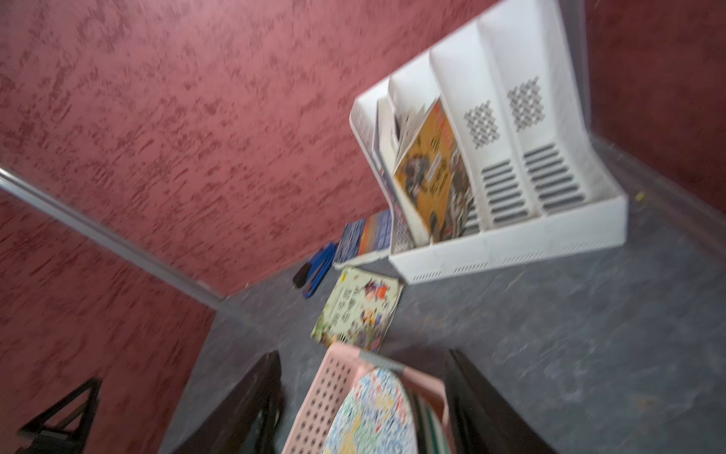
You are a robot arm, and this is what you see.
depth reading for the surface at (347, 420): 13.4 inches
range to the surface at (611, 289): 12.9 inches
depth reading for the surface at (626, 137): 17.4 inches
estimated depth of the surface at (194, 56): 18.9 inches
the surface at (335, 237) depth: 30.9 inches
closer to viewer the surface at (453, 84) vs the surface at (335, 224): the surface at (453, 84)
